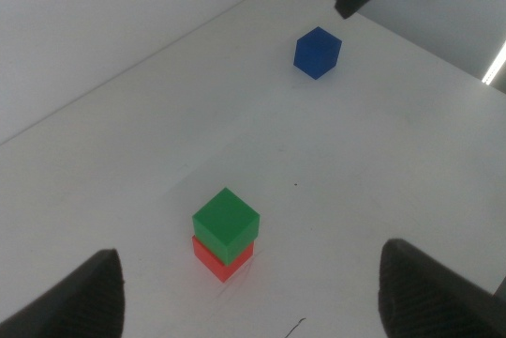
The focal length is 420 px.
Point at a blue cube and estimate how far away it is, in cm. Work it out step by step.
Pixel: (319, 45)
Opposite edges: (303, 71), (329, 32)
Apparent span = sqrt((329 - 303)**2 + (71 - 32)**2) = 47 px
Physical span ~ 7.4 cm
Distance = focal length * physical span / apparent span = 420 * 7.4 / 47 = 66.1 cm
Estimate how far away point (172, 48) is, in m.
0.773
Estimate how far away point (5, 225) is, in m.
0.559
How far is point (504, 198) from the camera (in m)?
0.577
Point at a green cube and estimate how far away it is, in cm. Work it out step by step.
Pixel: (227, 220)
Opposite edges: (205, 246), (246, 205)
Apparent span = sqrt((246 - 205)**2 + (246 - 205)**2) = 58 px
Physical span ~ 6.4 cm
Distance = focal length * physical span / apparent span = 420 * 6.4 / 58 = 46.3 cm
